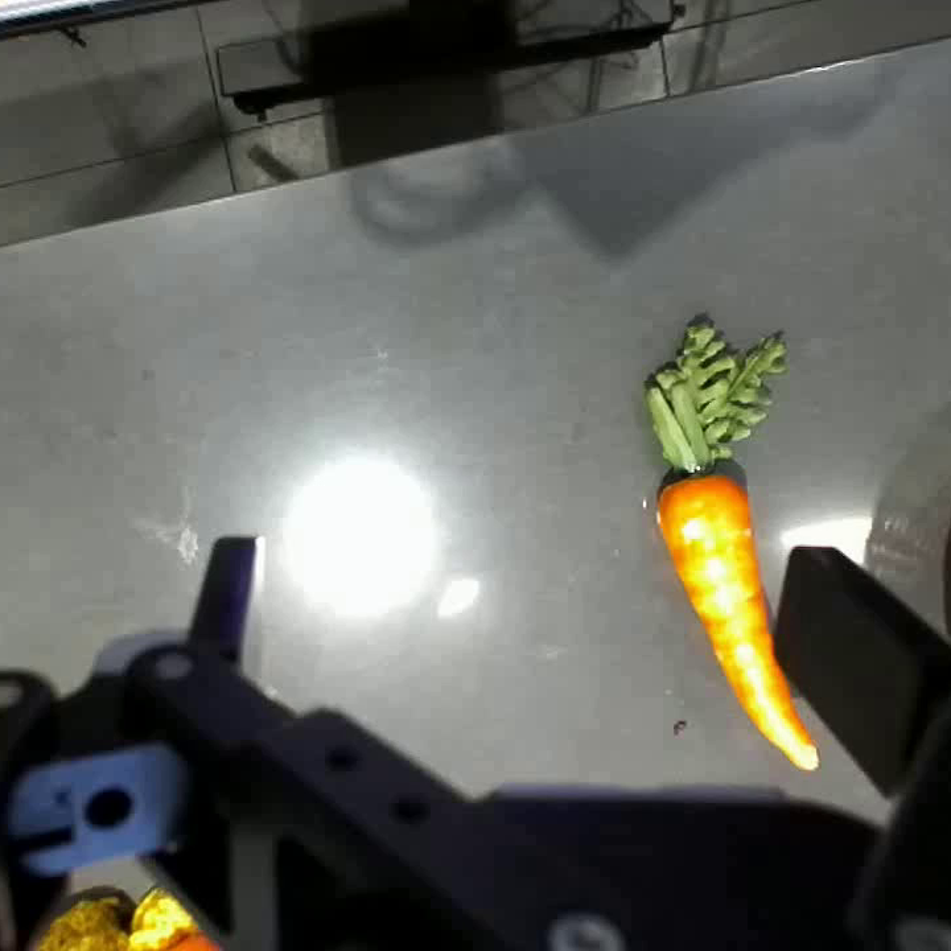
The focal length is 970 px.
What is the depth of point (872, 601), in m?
0.14
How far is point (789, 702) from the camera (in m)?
0.44
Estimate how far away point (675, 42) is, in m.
1.19
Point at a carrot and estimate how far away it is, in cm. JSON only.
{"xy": [707, 394], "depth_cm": 45.9}
